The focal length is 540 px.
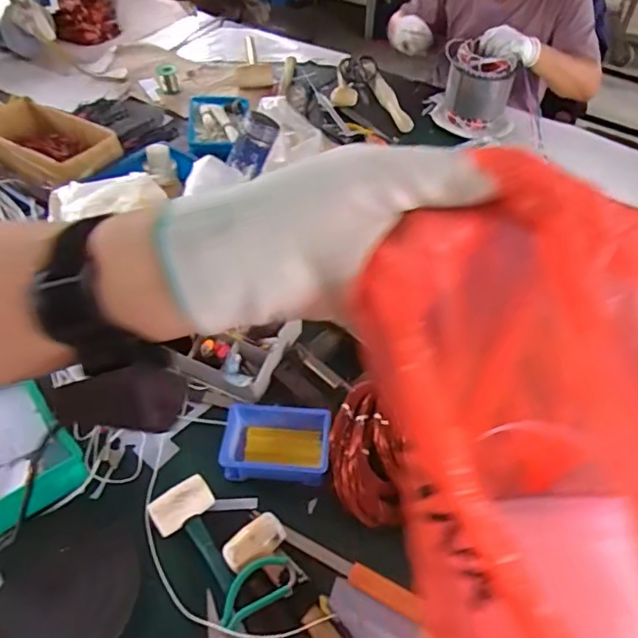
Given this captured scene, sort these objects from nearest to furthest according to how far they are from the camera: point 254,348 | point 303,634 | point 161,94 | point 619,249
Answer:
point 619,249 < point 303,634 < point 254,348 < point 161,94

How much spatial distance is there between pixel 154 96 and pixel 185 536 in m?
1.129

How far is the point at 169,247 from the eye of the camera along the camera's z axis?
0.235 metres

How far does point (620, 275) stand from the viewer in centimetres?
20.5

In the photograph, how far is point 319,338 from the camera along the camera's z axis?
897mm

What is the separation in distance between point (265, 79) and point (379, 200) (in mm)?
1350

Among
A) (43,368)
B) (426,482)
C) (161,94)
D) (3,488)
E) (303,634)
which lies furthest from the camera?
(161,94)

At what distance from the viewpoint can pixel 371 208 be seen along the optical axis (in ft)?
0.721

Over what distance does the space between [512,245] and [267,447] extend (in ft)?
2.075

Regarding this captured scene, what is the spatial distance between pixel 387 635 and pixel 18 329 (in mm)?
578

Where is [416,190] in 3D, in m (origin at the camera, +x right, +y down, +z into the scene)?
(0.041, -0.054, 0.224)

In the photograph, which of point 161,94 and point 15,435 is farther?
point 161,94

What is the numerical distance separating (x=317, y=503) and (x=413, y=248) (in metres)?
0.600

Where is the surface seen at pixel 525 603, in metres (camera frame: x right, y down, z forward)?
(0.088, 0.121, 0.227)

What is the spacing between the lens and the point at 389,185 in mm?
218

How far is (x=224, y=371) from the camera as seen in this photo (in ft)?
2.729

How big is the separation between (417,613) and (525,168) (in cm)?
60.6

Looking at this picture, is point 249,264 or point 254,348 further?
point 254,348

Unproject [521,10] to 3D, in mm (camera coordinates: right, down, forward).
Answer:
(535, -813, 1385)

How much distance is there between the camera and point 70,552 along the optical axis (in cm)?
70.6

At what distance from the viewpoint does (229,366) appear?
2.745 ft

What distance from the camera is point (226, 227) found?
0.740 ft

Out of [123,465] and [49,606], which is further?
[123,465]
